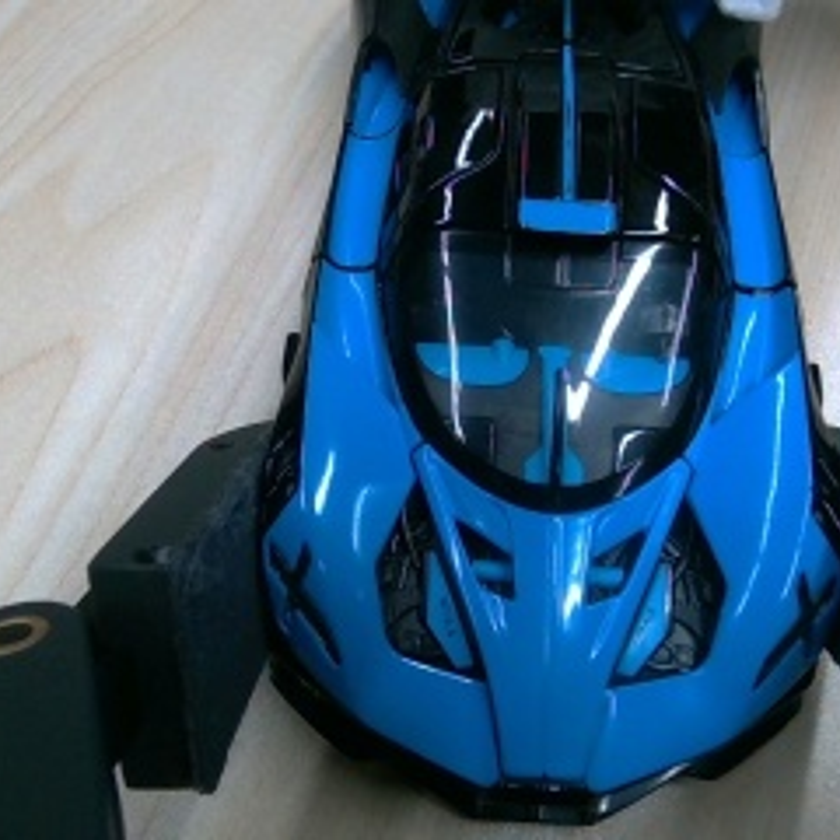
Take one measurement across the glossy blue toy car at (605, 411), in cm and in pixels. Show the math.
True span ≈ 5.8 cm
Edge pixels: (281, 411), (817, 411)
Apparent span = 817 - 281 = 536 px
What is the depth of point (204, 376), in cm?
11.9
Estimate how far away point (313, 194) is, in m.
0.134
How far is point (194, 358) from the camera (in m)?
0.121
